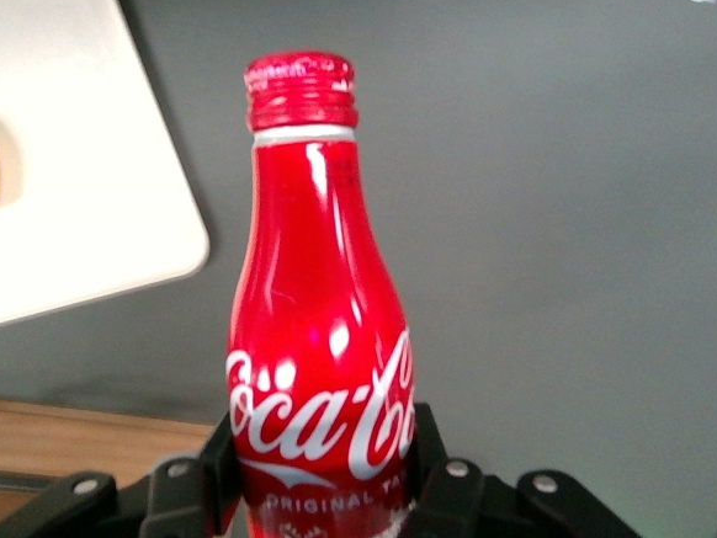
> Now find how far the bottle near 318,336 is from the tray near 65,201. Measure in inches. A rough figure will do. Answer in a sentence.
The distance separating the tray near 65,201 and the bottle near 318,336 is roughly 16in.
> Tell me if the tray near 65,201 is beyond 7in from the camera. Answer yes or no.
yes
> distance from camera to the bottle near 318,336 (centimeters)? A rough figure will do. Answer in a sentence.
The camera is separated from the bottle near 318,336 by 11cm.
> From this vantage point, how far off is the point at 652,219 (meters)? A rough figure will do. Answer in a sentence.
The range from the camera to the point at 652,219 is 0.46m.
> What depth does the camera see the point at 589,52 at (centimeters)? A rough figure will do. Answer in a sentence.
The point at 589,52 has a depth from the camera of 40cm.
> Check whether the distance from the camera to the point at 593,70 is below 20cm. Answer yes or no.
no
